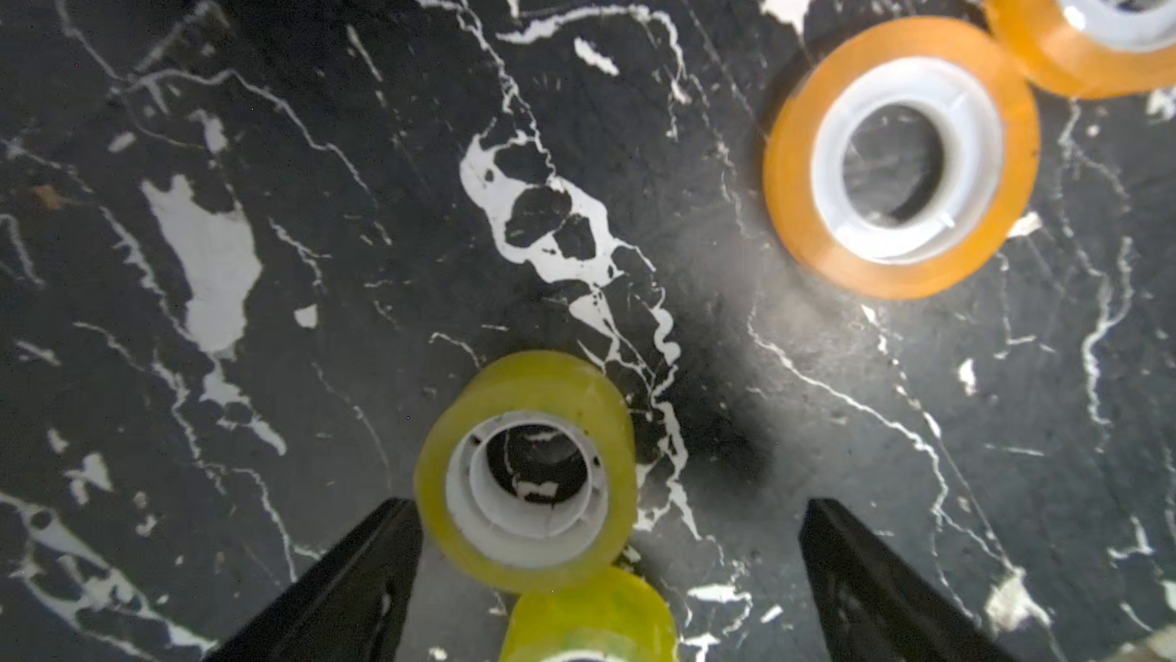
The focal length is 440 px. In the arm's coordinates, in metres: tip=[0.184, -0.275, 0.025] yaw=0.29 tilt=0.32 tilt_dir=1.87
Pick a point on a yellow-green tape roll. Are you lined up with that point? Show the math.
Yellow-green tape roll: at (529, 547)
Going straight down, the gripper lands at: (614, 518)
Offset right in the picture ≈ -0.020 m
Offset up in the picture ≈ -0.011 m
Picture right, in the arm's axes = (cos(yaw), sin(yaw)) = (cos(0.29), sin(0.29)) = (0.958, 0.286)
Picture up, in the arm's axes = (-sin(yaw), cos(yaw)) = (-0.286, 0.958)
Move = offset right × picture right + offset up × picture up = -0.020 × (0.958, 0.286) + (-0.011) × (-0.286, 0.958) = (-0.016, -0.016) m
Goal = tip + move = (0.184, -0.275) + (-0.016, -0.016) = (0.168, -0.291) m
Distance to move = √((-0.016)² + (-0.016)²) = 0.023 m
Lined up (within 0.02 m)? 0.023 ≥ 0.02, so no
